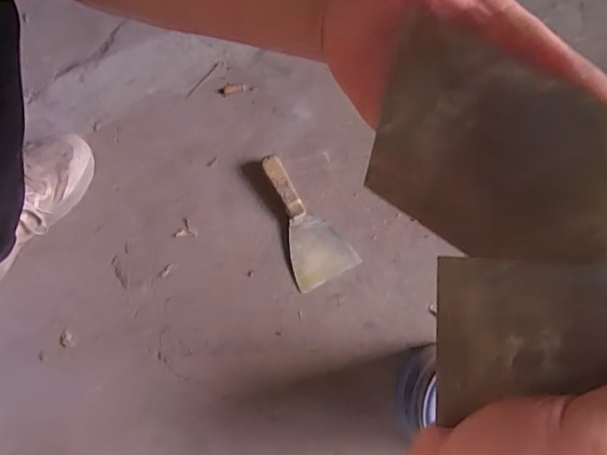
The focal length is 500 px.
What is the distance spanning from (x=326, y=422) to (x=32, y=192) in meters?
0.511

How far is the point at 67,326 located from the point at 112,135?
0.295 metres

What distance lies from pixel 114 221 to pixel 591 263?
0.695 m

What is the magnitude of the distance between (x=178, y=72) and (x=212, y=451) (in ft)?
1.876

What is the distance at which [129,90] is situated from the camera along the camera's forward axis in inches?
31.57

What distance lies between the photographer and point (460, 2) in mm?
207

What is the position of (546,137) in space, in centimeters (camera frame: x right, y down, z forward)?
(9.2, -3.4, 19.0)

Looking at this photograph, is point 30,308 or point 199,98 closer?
point 30,308

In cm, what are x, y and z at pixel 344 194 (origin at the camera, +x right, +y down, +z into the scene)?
(6.2, -5.0, 75.7)

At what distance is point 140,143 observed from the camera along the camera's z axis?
0.778m

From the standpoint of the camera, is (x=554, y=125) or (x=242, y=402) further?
(x=242, y=402)

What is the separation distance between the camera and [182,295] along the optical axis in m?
0.723

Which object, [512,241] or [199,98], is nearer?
[512,241]

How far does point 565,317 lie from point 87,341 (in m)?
0.672

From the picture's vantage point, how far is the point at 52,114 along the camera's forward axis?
0.801 metres

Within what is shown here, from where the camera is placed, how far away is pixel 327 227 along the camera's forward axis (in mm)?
737

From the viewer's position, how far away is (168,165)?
0.768 metres

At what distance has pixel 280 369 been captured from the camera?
27.63 inches

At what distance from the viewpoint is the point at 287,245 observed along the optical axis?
732 millimetres

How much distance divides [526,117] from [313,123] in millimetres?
599

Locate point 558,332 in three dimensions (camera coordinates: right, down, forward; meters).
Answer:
(0.099, 0.041, 0.195)

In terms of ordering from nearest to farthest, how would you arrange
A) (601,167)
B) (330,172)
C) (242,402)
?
(601,167) < (242,402) < (330,172)

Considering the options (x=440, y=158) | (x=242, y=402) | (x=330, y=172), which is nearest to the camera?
(x=440, y=158)
